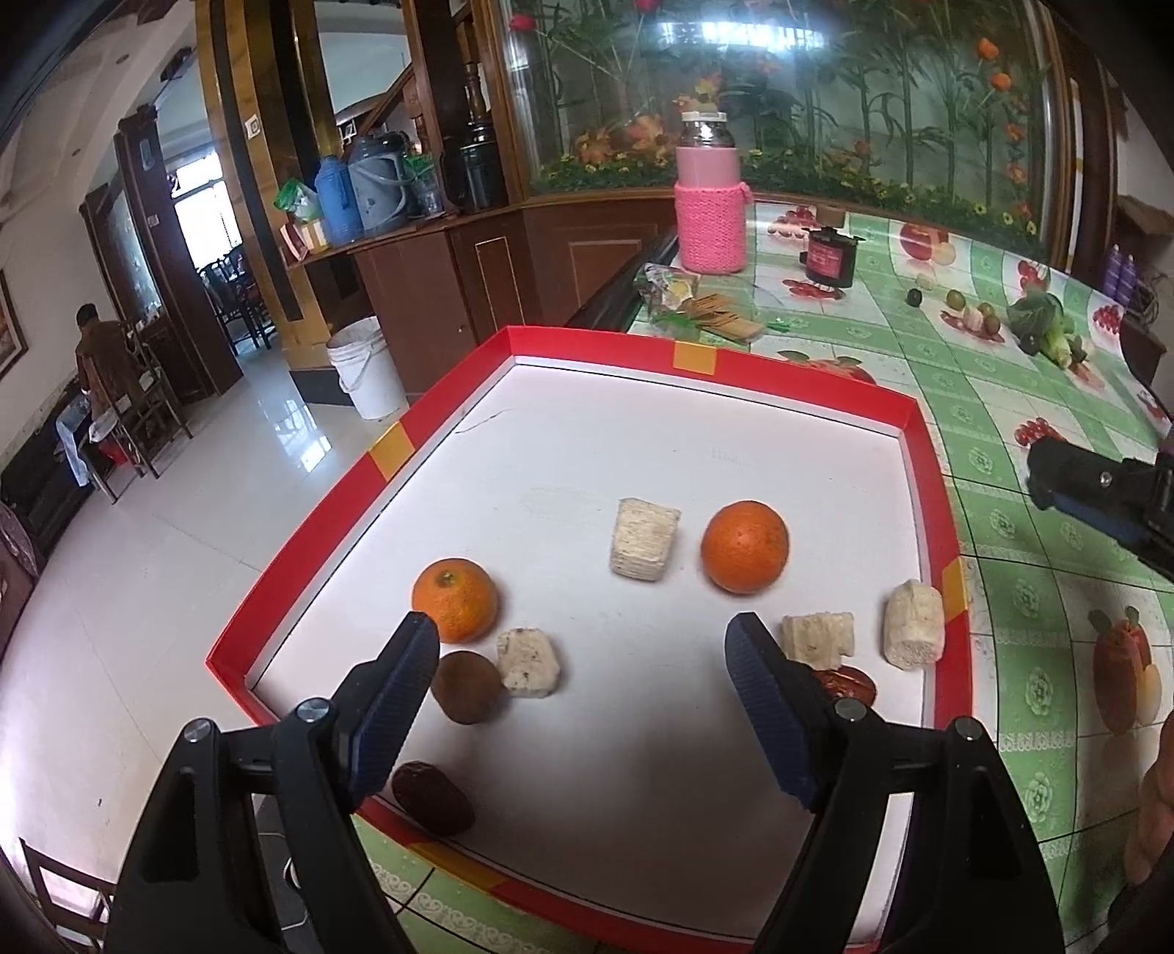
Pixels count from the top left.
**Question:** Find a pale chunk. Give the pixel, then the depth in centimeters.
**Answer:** [527, 663], 13.5 centimetres

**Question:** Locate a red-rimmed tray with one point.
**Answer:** [309, 544]

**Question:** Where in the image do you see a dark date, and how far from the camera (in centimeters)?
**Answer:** [431, 797], 10.4 centimetres

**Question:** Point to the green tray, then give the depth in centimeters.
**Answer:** There isn't a green tray in this view.

